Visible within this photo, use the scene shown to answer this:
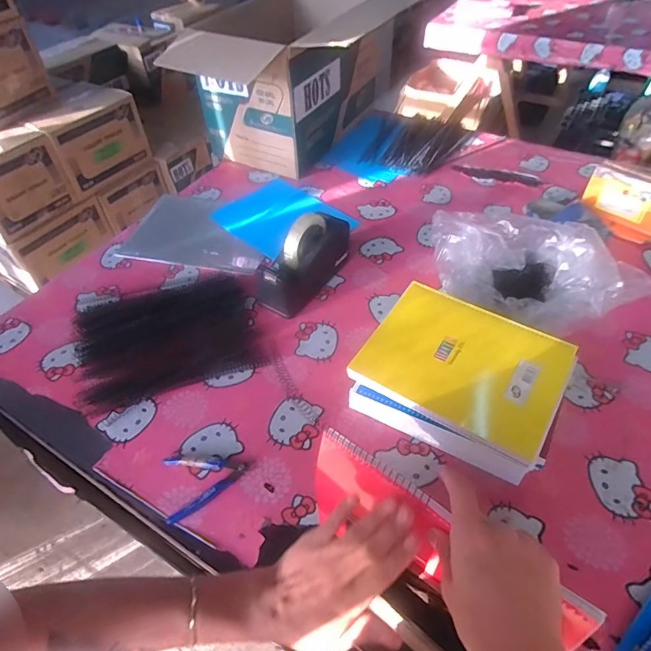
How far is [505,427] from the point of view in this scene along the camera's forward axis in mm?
561

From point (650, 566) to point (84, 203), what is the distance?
2.297 meters

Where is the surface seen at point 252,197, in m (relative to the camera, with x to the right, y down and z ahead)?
(-0.177, -0.312, 1.096)

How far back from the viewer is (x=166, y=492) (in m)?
0.610

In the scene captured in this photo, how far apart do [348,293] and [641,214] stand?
2.038 feet

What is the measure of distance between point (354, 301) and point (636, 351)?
0.477m

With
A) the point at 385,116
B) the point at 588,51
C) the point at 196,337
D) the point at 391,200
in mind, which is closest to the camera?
the point at 196,337

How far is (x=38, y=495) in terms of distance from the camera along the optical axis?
5.204 feet

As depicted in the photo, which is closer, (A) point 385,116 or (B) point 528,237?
(B) point 528,237

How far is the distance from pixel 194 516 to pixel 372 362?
30.7 centimetres

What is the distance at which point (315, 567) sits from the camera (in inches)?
16.11

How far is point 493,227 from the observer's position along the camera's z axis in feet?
2.755

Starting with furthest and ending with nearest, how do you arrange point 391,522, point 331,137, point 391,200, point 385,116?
point 385,116, point 331,137, point 391,200, point 391,522

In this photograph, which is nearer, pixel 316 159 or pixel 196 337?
pixel 196 337

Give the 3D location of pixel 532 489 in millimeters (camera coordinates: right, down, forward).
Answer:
(272, 217, 593)

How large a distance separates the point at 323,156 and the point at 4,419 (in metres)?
0.923

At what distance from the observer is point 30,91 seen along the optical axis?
2.016m

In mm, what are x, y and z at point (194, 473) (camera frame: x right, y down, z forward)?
(-181, 205, 625)

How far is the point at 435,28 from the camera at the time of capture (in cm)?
207.4

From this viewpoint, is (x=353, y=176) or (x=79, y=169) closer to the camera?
(x=353, y=176)

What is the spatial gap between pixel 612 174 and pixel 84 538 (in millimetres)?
1791

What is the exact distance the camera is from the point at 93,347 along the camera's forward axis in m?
0.783

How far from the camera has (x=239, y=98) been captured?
1.085 m
